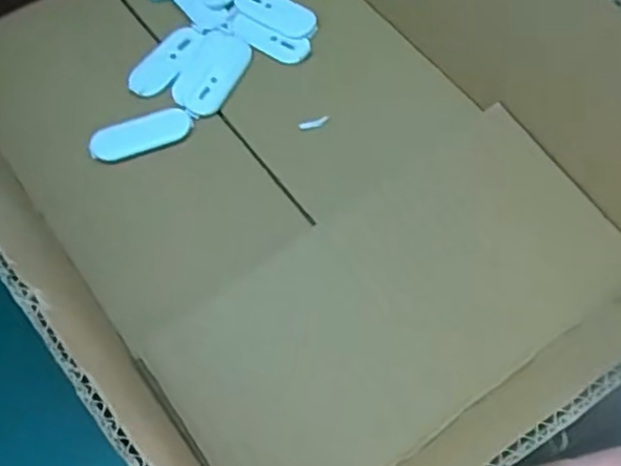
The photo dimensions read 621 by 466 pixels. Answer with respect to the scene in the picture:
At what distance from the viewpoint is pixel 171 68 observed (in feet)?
1.148

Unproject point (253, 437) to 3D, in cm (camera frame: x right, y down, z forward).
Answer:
(-2.2, 7.8, 25.9)

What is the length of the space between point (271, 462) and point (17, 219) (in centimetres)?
13.2

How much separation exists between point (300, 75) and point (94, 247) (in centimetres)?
17.9

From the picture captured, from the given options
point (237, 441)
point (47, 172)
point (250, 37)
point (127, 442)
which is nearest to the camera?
point (127, 442)

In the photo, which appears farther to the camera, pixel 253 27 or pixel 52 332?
pixel 253 27

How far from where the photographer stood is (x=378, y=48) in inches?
13.46

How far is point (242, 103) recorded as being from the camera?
13.48 inches

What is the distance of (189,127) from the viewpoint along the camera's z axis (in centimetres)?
33.4

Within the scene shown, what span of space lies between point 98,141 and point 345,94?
0.123 m

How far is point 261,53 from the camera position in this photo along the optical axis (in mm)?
351

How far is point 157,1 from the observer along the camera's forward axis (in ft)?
1.216

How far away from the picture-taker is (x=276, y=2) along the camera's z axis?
0.361 metres

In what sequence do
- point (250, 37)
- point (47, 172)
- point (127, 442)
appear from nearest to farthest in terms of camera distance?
point (127, 442) < point (250, 37) < point (47, 172)

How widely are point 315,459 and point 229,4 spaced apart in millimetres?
238

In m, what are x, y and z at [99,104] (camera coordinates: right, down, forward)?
(-0.148, -0.090, 0.473)

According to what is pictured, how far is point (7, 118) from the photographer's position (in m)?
0.390

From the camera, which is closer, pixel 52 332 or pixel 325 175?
pixel 52 332

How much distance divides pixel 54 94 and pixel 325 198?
22.3 centimetres

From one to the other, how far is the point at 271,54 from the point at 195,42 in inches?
1.65

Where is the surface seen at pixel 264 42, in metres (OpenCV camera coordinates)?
(-0.024, -0.099, 0.352)

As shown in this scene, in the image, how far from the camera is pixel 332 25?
0.353m

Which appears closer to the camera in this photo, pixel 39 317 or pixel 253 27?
pixel 39 317
